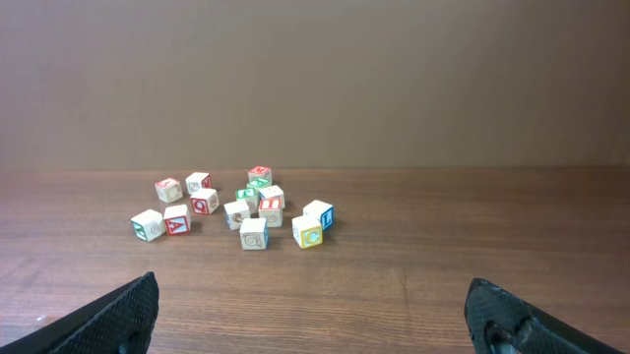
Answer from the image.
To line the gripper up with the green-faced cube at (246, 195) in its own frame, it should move 10.2 cm left and 15.6 cm down.
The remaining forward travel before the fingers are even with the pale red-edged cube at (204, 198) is 35.6 cm.
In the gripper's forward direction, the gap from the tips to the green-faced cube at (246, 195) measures 35.7 cm.
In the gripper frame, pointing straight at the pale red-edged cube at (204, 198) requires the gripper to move down.
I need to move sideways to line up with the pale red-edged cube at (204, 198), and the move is 16.7 cm left.
